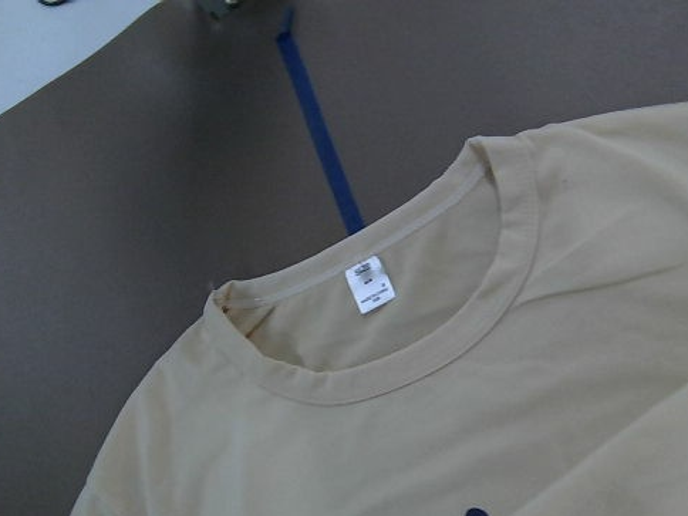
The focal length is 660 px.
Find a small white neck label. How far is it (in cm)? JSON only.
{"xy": [370, 283], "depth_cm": 34.5}
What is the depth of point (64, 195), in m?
0.418
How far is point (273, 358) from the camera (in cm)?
36.0
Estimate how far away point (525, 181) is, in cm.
31.9
